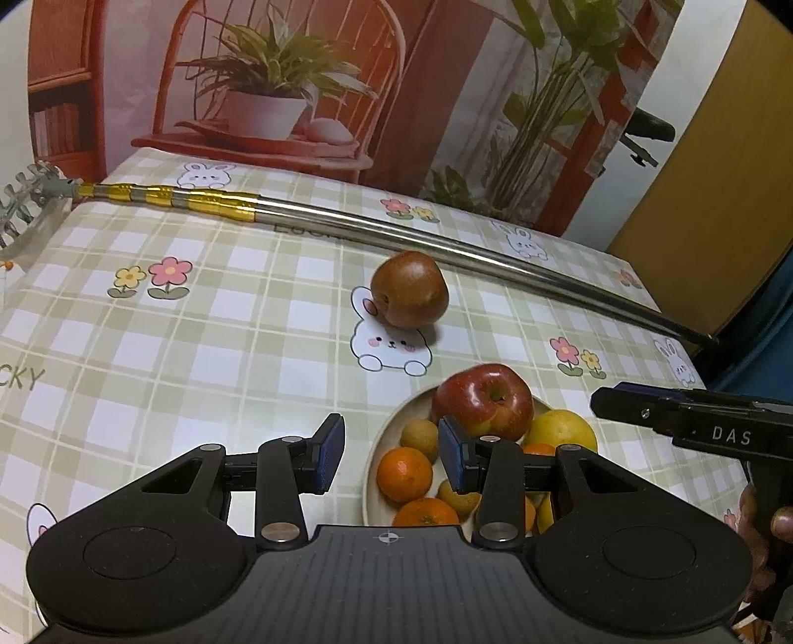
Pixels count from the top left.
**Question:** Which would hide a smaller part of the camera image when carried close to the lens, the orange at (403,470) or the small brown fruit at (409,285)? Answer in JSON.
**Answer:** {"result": "the orange"}

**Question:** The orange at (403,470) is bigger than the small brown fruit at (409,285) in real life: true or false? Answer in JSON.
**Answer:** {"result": "false"}

